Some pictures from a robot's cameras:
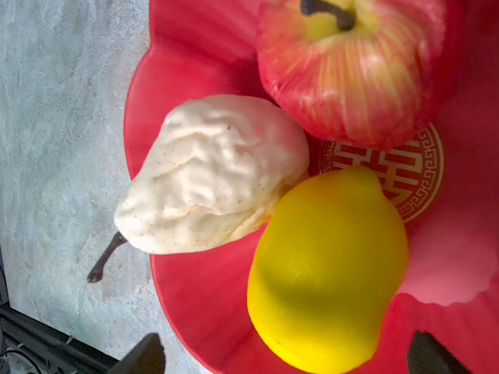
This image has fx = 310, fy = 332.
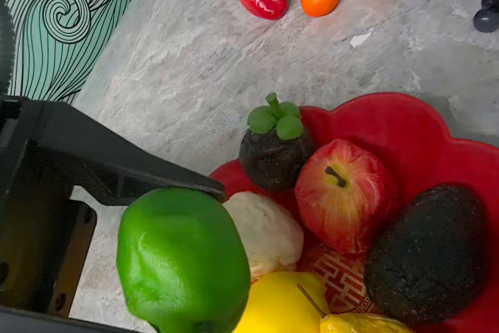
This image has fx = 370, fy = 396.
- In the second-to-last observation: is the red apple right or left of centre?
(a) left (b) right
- b
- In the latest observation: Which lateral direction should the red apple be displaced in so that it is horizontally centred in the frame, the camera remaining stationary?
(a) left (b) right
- a
